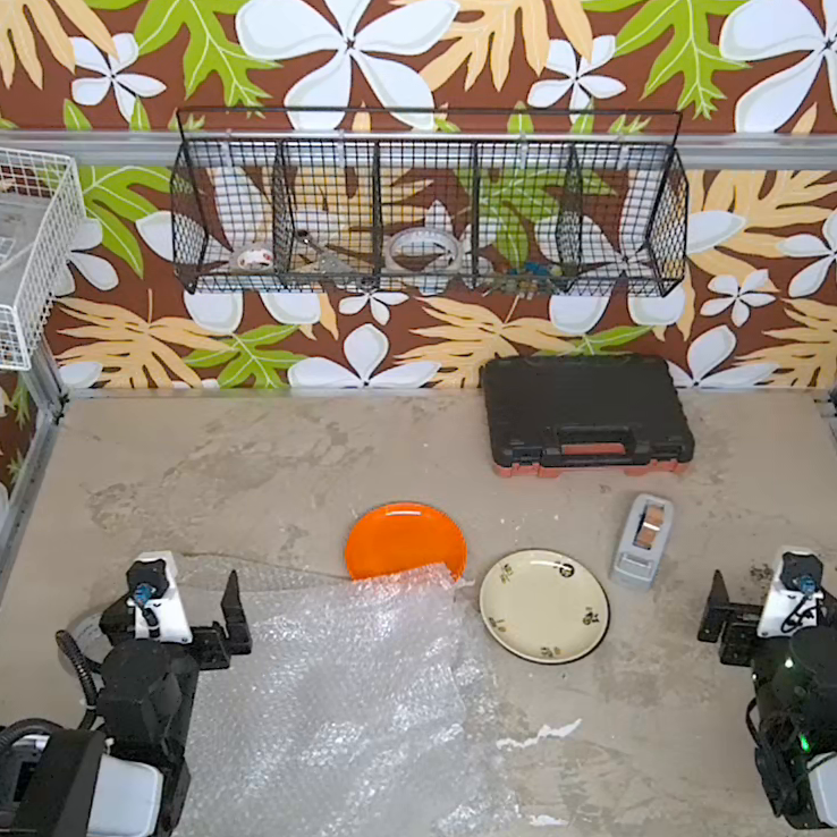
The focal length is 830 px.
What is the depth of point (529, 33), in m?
0.86
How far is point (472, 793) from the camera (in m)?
0.84
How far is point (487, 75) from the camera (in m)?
0.90
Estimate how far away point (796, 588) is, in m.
0.77
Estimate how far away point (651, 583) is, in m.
1.02
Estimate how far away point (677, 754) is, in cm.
90.1
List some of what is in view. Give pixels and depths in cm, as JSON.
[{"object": "black wire basket", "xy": [282, 202], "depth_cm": 98.2}, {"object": "black tool case", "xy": [546, 414], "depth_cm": 117.6}]
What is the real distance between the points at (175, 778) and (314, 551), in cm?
38.6
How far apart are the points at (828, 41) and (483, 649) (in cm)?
74.7
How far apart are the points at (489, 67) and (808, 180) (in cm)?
41.7
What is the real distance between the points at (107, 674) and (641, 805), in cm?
54.9
